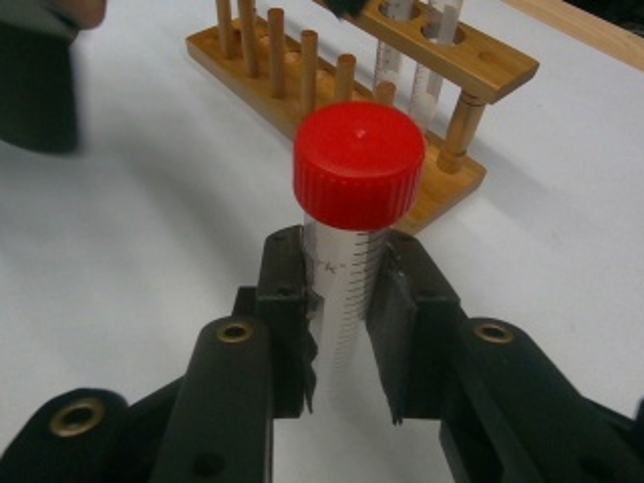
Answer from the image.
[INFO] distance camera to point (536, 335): 8.8in.
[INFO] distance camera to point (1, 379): 7.4in.
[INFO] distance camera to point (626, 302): 9.4in.
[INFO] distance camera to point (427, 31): 8.8in.
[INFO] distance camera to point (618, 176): 11.6in.
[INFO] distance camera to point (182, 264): 9.2in.
